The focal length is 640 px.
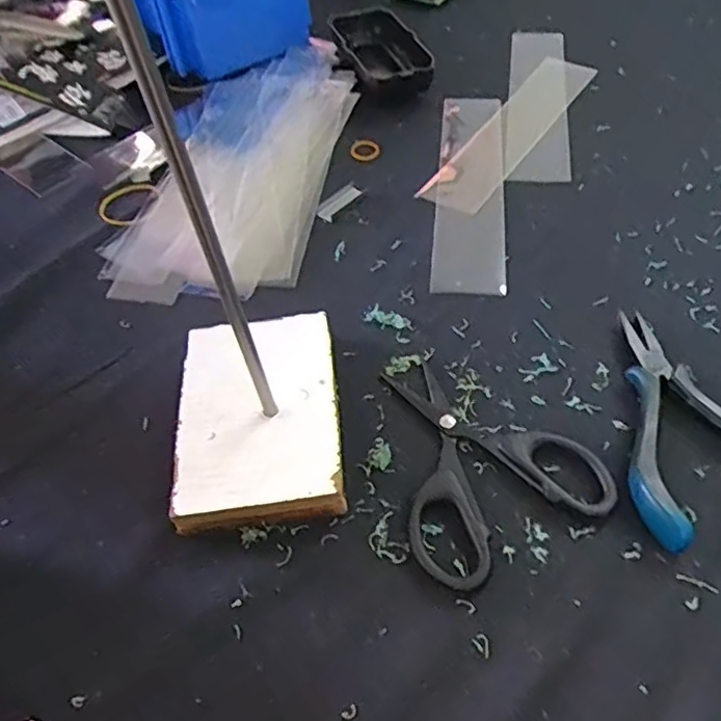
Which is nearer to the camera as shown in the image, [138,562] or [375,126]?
[138,562]

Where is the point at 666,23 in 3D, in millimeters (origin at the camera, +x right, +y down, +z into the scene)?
(252, -278, 531)

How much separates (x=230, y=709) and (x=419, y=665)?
0.068m

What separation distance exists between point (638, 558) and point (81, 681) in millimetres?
213

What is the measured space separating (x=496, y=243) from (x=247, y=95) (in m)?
0.230

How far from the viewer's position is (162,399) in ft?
1.015

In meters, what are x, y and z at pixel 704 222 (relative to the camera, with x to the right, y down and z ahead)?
(0.199, -0.080, 0.372)

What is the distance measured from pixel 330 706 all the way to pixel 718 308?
266 mm

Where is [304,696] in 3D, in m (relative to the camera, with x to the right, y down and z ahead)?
(-0.019, 0.117, 0.224)

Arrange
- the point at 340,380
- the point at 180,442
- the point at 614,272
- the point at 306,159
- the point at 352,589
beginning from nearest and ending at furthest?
1. the point at 352,589
2. the point at 180,442
3. the point at 340,380
4. the point at 614,272
5. the point at 306,159

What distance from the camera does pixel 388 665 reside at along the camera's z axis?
9.01 inches

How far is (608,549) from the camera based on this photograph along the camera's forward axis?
0.252 m

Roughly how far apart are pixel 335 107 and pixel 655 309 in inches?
10.22

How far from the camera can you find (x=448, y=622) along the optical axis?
238 mm

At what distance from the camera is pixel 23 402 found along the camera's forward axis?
1.066ft

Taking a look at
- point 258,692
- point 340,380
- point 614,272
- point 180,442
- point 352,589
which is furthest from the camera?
point 614,272

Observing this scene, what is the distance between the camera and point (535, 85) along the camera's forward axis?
47.9 centimetres

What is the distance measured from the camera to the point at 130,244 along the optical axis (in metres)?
0.385

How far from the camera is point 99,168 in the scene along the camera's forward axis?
449mm

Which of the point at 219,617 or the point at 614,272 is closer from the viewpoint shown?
the point at 219,617

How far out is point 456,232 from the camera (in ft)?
1.245

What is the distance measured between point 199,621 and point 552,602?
133mm

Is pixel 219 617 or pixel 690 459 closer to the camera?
pixel 219 617
